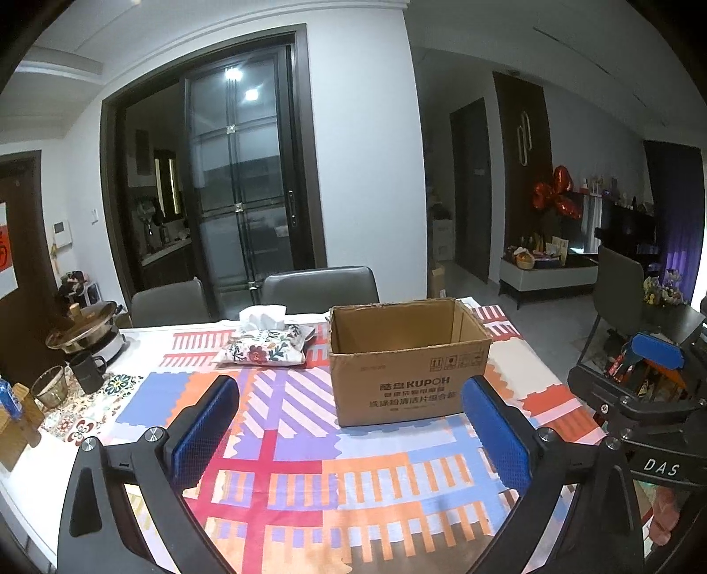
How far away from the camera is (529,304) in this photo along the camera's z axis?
7.404ft

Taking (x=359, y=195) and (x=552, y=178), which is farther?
(x=552, y=178)

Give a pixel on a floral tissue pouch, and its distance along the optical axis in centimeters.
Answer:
(267, 347), 56.9 centimeters

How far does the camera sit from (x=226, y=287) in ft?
5.604

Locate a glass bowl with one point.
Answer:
(49,387)

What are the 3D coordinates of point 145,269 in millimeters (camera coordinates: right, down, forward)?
(-1671, -254, 1742)

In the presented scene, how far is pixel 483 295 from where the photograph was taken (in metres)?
2.573

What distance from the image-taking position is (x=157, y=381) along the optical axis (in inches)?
20.93

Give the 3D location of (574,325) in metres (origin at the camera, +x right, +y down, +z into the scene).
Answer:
(1.997, 0.222, 1.807)

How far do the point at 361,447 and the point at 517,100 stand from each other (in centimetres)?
304.2

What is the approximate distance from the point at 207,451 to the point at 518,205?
287.6cm

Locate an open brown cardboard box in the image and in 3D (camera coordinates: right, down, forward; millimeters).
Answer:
[409,367], at (80, 91, 358)

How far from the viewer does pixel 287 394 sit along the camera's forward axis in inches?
19.61

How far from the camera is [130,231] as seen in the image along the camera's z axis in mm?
1515

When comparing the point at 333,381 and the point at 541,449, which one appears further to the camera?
the point at 333,381

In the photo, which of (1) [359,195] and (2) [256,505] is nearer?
(2) [256,505]

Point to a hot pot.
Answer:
(86, 329)

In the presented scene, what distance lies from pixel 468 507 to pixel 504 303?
249.8 cm

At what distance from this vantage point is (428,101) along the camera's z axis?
9.475 ft

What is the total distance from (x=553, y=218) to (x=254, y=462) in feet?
10.346

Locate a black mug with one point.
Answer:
(89, 371)

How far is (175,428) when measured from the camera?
71 mm
